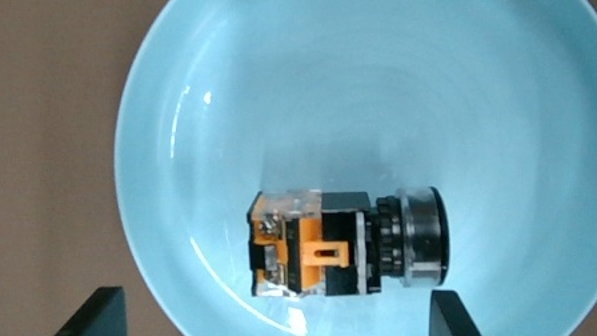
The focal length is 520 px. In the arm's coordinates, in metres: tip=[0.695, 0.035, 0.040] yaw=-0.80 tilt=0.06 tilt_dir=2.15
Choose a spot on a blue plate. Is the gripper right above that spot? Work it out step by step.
Blue plate: at (375, 47)
Where the gripper would land: (289, 269)
Offset right in the picture ≈ 0.033 m
Offset up in the picture ≈ 0.087 m
Picture right, in the arm's axes = (cos(yaw), sin(yaw)) = (cos(-0.80), sin(-0.80)) = (0.697, -0.717)
Picture up, in the arm's axes = (-sin(yaw), cos(yaw)) = (0.717, 0.697)
Move = offset right × picture right + offset up × picture up = 0.033 × (0.697, -0.717) + 0.087 × (0.717, 0.697) = (0.085, 0.037) m
New position = tip + move = (0.695, 0.035) + (0.085, 0.037) = (0.780, 0.072) m
Length of the move = √(0.085² + 0.037²) = 0.093 m
Lined up (within 0.02 m)? 0.093 ≥ 0.02, so no
